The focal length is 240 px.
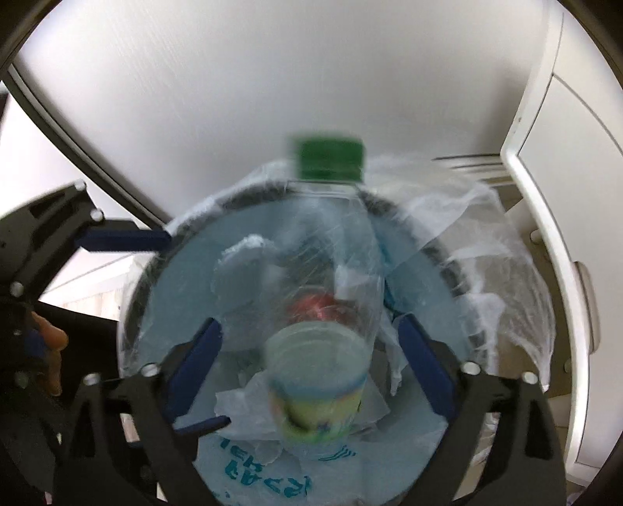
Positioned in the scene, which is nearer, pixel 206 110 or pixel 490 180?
pixel 206 110

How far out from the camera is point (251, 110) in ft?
0.942

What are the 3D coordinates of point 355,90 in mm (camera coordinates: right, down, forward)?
(63, -233, 270)

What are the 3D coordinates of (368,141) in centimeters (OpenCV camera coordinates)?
(10.0, -19.7, 36.6)

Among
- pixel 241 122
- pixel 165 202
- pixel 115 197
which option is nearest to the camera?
pixel 241 122

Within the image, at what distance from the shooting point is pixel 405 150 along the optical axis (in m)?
0.387

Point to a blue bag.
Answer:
[187,249]

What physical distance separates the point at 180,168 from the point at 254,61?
0.233 m

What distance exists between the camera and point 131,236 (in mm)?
98

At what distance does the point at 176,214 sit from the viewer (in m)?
0.471

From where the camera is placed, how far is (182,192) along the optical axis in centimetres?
41.8

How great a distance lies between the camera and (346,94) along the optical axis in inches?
10.93

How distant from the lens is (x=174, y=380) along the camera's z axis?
0.213 feet

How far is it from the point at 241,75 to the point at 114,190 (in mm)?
332

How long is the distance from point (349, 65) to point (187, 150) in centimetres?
27.8

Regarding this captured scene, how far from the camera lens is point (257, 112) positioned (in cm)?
29.3

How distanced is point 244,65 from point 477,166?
454 millimetres

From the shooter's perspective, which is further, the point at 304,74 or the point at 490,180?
the point at 490,180
